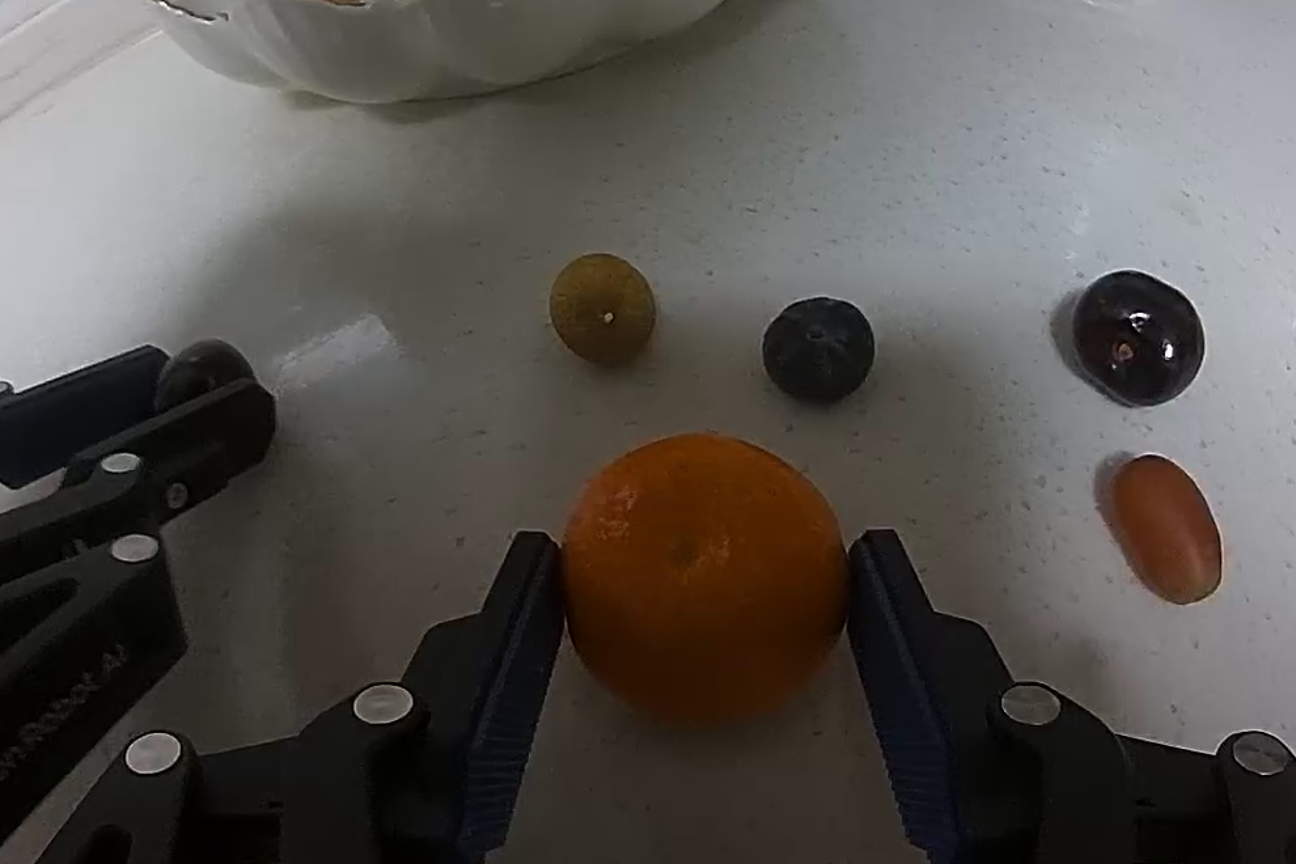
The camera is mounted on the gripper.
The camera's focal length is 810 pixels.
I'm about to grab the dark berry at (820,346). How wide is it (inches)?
0.9 inches or so.
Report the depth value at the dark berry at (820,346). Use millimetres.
The dark berry at (820,346) sits about 158 millimetres away.
